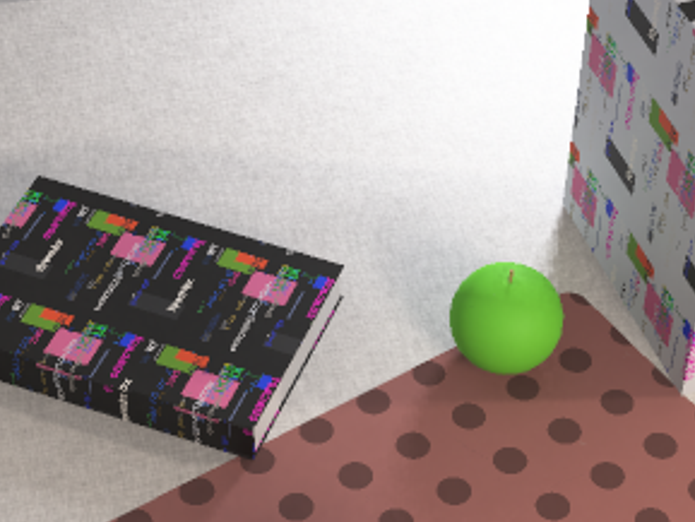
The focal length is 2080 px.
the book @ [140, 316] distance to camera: 140 cm
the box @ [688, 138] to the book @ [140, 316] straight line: 38 cm
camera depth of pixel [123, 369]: 136 cm
